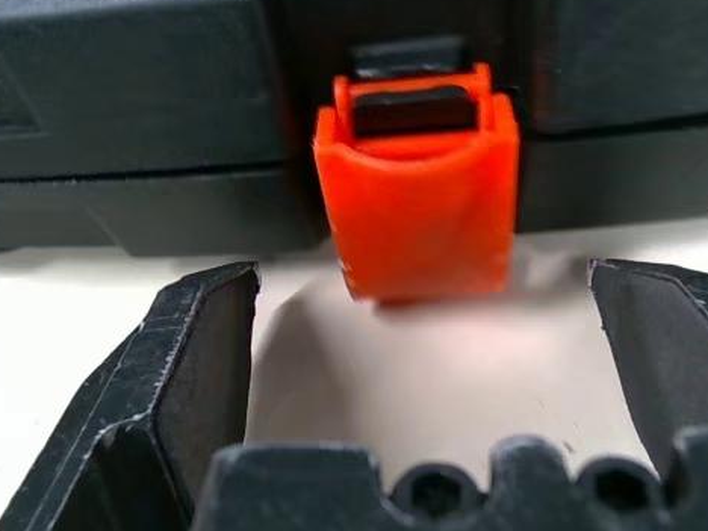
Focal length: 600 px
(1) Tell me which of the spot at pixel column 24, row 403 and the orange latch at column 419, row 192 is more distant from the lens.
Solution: The spot at pixel column 24, row 403
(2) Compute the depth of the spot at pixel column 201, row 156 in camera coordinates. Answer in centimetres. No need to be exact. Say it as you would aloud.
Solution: Nine centimetres
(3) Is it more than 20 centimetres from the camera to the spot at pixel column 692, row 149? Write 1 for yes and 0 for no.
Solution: 0
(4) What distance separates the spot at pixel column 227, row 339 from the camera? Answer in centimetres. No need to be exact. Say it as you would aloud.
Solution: Nine centimetres
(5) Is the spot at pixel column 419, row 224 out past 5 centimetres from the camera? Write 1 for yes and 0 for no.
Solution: 1
